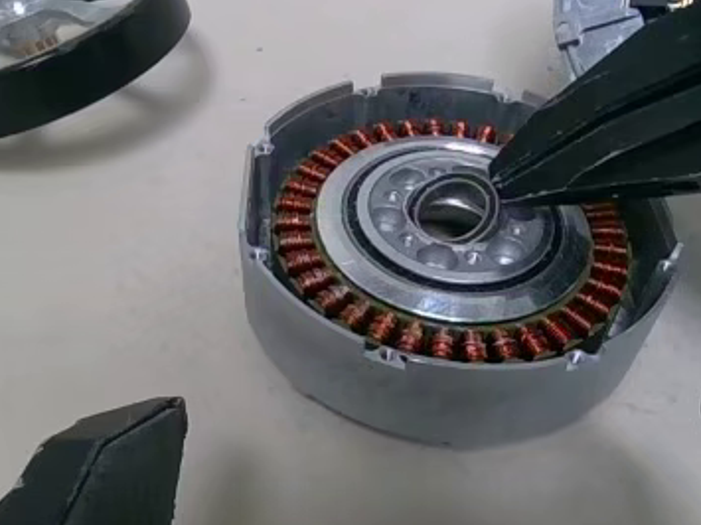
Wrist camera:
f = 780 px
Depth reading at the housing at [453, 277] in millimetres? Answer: 137
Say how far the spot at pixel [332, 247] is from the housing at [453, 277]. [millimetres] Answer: 22
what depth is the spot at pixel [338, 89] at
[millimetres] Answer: 170
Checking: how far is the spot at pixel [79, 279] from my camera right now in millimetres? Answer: 169
